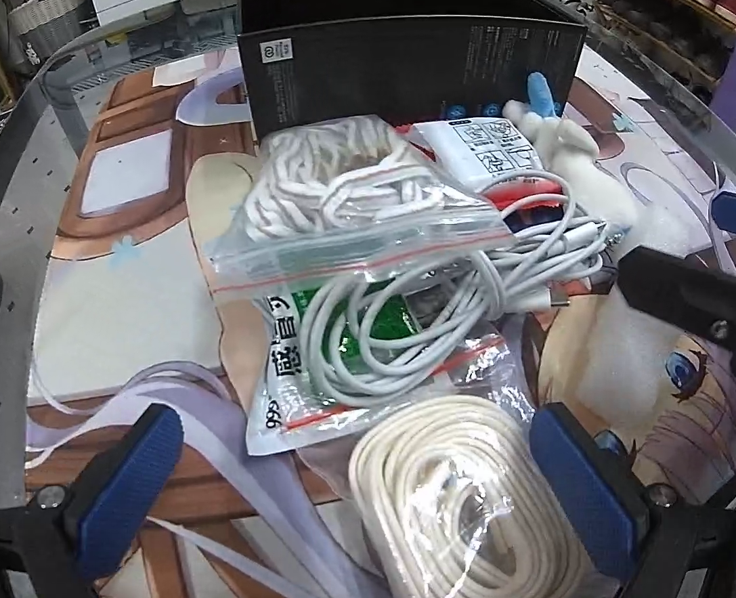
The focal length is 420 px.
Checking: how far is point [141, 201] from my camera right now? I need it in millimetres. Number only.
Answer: 187
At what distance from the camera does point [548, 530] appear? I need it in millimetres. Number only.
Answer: 98
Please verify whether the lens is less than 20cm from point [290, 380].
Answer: Yes.
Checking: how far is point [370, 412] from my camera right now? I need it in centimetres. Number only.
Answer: 12.5
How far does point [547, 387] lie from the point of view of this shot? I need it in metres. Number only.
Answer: 0.137
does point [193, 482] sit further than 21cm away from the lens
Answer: No.
